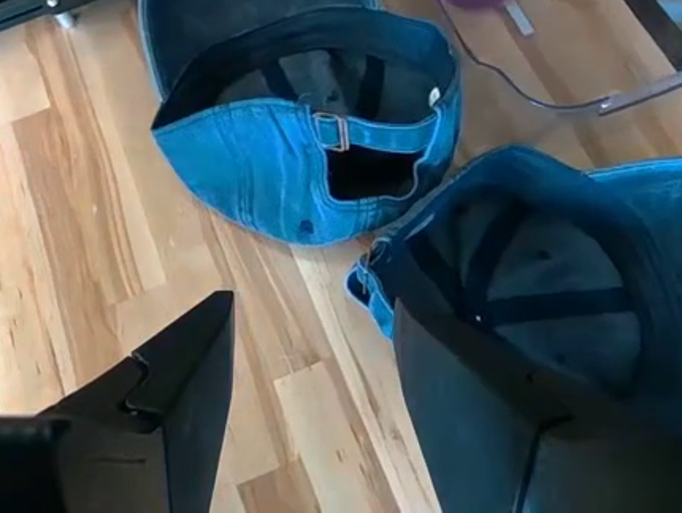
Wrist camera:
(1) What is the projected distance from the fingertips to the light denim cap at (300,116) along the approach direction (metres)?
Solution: 0.192m
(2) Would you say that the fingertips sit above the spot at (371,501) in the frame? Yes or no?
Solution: yes
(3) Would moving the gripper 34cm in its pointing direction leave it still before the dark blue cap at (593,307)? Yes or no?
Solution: no
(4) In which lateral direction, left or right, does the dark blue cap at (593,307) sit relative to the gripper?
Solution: right
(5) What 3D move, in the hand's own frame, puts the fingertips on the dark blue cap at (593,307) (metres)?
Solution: right 0.188m, down 0.100m, forward 0.191m
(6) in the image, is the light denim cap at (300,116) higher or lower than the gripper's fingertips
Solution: higher
